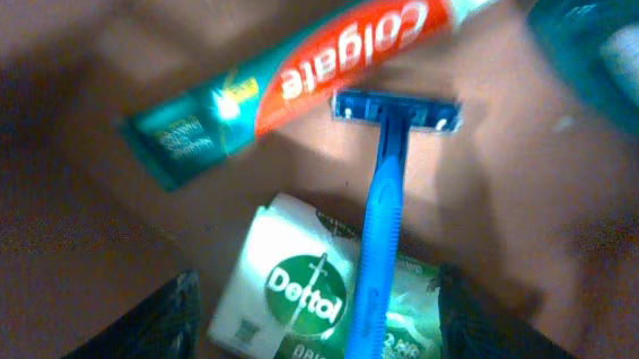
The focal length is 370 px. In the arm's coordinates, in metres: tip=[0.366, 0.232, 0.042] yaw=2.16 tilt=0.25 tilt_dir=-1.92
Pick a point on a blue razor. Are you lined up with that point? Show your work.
Blue razor: at (400, 112)
Where the gripper would land: (317, 243)
Offset right in the picture ≈ 0.025 m
Offset up in the picture ≈ 0.042 m
Picture right, in the arm's axes = (cos(yaw), sin(yaw)) = (cos(2.16), sin(2.16)) = (-0.556, 0.831)
Picture up, in the arm's axes = (-sin(yaw), cos(yaw)) = (-0.831, -0.556)
Move = offset right · picture right + offset up · picture up = 0.025 · (-0.556, 0.831) + 0.042 · (-0.831, -0.556) = (-0.049, -0.003) m
Goal = tip + move = (0.366, 0.232) + (-0.049, -0.003) = (0.317, 0.229) m
Distance to move = √((-0.049)² + (-0.003)²) = 0.049 m
Lined up (within 0.02 m)? 0.049 ≥ 0.02, so no
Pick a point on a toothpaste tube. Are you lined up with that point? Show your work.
Toothpaste tube: at (184, 134)
Where the gripper would land: (317, 243)
Offset right in the picture ≈ -0.050 m
Offset up in the picture ≈ 0.033 m
Picture right, in the arm's axes = (cos(yaw), sin(yaw)) = (cos(2.16), sin(2.16)) = (-0.556, 0.831)
Picture up, in the arm's axes = (-sin(yaw), cos(yaw)) = (-0.831, -0.556)
Move = offset right · picture right + offset up · picture up = -0.050 · (-0.556, 0.831) + 0.033 · (-0.831, -0.556) = (0.000, -0.060) m
Goal = tip + move = (0.366, 0.232) + (0.000, -0.060) = (0.366, 0.172) m
Distance to move = √(0.000² + (-0.060)²) = 0.060 m
Lined up (within 0.02 m)? 0.060 ≥ 0.02, so no
